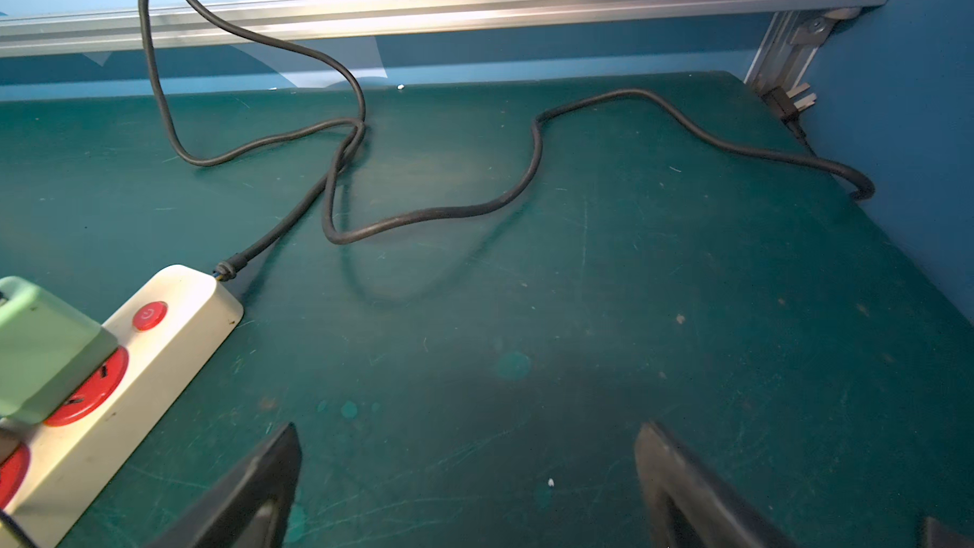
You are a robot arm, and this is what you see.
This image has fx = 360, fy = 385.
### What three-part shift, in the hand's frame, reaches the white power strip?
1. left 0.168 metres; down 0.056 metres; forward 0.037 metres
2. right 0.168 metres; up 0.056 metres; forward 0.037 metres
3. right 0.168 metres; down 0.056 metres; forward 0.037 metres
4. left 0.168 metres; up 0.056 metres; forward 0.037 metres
1

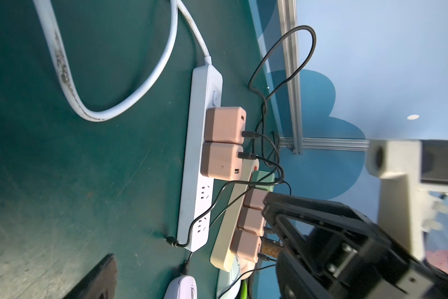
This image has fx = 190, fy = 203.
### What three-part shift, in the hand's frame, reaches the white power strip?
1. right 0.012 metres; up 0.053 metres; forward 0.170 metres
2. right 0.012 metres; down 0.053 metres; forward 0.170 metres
1

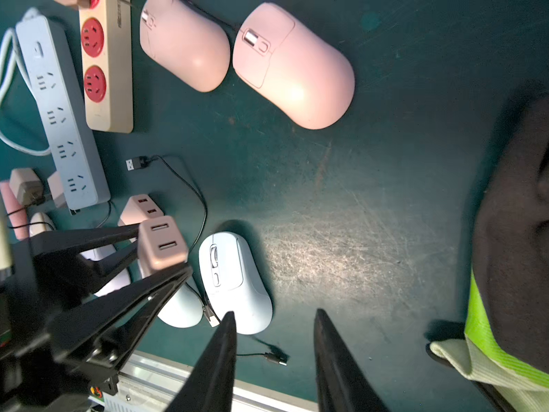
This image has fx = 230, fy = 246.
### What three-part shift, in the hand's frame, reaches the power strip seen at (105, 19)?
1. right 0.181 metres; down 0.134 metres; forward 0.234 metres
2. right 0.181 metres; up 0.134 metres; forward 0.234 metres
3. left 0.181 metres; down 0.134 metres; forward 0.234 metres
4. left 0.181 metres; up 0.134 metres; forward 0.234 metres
4

